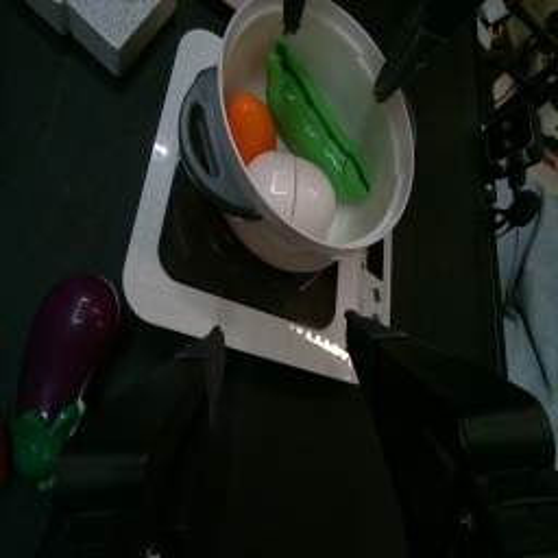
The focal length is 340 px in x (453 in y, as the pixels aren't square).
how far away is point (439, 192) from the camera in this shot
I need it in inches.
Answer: Approx. 11.6 in.
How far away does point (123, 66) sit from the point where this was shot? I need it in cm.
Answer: Approx. 19.8 cm.
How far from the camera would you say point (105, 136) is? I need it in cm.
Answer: Approx. 19.1 cm.
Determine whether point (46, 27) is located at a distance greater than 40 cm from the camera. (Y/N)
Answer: N.
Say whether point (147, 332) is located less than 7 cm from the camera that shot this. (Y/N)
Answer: N.
